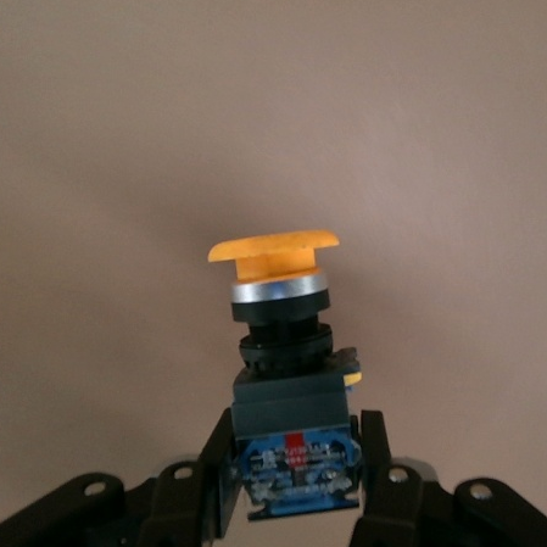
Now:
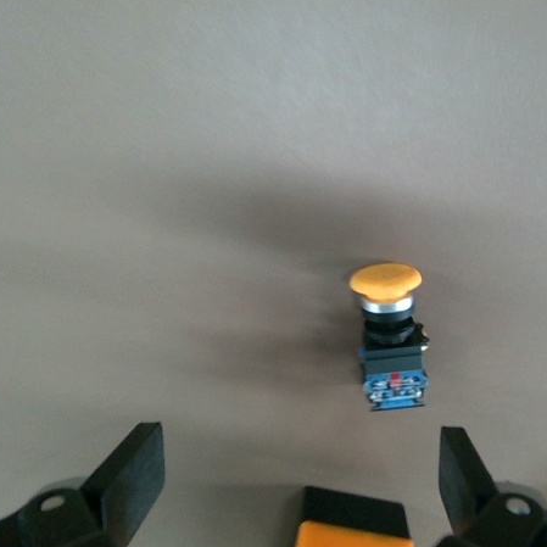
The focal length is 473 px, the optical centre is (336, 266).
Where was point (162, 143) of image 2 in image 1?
[441, 362]
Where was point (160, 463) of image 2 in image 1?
on the gripper
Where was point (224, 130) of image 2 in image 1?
[485, 367]
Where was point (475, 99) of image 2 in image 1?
out of view
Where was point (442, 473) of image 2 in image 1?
on the gripper
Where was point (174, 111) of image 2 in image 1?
[458, 345]
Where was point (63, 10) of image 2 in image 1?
[416, 265]
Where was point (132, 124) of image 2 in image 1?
[426, 344]
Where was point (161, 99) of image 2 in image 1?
[453, 335]
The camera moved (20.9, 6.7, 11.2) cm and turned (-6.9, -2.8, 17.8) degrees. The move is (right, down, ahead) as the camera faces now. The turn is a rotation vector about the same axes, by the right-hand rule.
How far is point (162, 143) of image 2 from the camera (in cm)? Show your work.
Match in image 1: (441, 362)
Lens distortion: small
With the camera's turn undone = (441, 362) rotated by (6.9, 2.8, -17.8) degrees = (479, 266)
Parallax in x = 479 - 162 = 317 px
Pixels from centre = 479 - 336 = 143 px
Depth = (focal length * move right - pixels from centre * move ahead) / parallax = (473 * 20.9 - 143 * 11.2) / 317 = (9885.7 - 1601.6) / 317 = 8284.1 / 317 = 26.1 cm
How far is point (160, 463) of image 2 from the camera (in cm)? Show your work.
Match in image 1: it moves with the camera, so can't triangulate
Depth ≈ 14.9 cm
